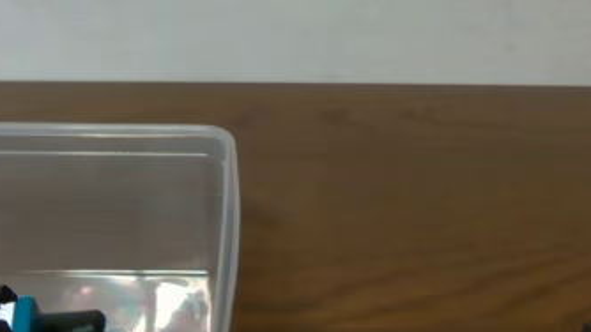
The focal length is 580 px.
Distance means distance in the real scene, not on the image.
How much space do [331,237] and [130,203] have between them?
14.0cm

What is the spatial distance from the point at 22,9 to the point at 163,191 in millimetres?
344

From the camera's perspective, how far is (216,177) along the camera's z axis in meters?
0.315

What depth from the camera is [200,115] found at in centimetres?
54.7

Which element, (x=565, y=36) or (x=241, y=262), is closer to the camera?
(x=241, y=262)

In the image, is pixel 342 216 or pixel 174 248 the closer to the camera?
pixel 174 248

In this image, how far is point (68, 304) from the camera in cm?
33.4

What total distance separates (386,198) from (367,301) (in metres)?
0.113

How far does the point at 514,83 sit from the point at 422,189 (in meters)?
0.263

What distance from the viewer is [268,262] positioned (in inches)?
14.72

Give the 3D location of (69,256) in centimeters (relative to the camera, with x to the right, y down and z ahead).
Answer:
(-13.8, 5.6, 35.1)

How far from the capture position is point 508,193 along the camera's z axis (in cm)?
45.3

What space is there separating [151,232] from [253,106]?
248 millimetres

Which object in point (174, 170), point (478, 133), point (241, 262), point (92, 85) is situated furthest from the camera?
point (92, 85)

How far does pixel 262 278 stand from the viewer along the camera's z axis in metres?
0.361

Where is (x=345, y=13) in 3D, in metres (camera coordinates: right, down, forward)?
(0.051, -0.156, 0.585)

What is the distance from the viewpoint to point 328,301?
34.6 cm

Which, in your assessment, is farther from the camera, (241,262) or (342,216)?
(342,216)

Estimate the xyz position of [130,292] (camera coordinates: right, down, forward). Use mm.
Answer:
(-99, 76, 344)

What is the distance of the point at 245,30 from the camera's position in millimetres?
587

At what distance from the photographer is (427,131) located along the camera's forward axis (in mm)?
537

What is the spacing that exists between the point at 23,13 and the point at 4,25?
0.084 ft

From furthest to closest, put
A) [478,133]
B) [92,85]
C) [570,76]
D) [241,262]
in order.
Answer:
[570,76] > [92,85] > [478,133] > [241,262]
